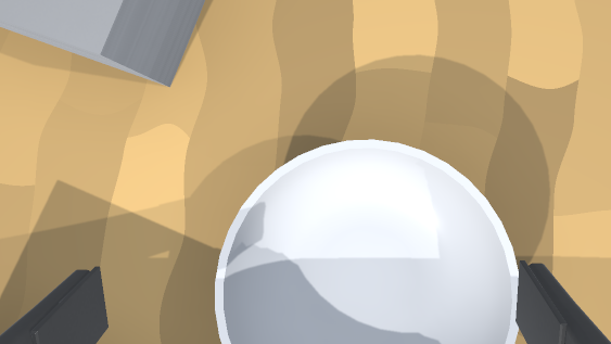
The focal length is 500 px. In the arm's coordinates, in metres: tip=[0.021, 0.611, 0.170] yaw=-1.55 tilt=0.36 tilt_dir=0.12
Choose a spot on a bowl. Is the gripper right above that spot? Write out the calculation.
Bowl: at (367, 271)
Going straight down, the gripper lands at: (340, 243)
Gap right in the image ≈ 0.011 m
Gap up in the image ≈ -0.011 m
Image right, in the arm's axes = (cos(yaw), sin(yaw)) = (cos(-1.55), sin(-1.55)) = (0.021, -1.000)
Image up, in the arm's axes = (-sin(yaw), cos(yaw)) = (1.000, 0.021)
Move = gap right × image right + gap up × image up = 0.011 × (0.021, -1.000) + (-0.011) × (1.000, 0.021) = (-0.011, -0.011) m
Target = tip + move = (0.021, 0.611) + (-0.011, -0.011) = (0.010, 0.600) m
Length of the move = √((-0.011)² + (-0.011)²) = 0.016 m
Lined up (within 0.02 m)? 0.016 < 0.02, so yes
